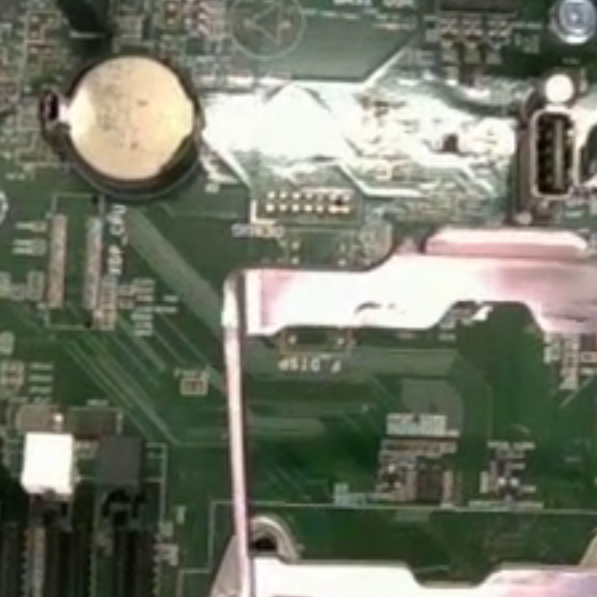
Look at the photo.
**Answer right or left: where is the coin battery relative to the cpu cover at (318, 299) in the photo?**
left

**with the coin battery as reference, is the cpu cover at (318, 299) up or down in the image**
down

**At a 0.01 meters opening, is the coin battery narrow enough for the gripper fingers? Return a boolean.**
false

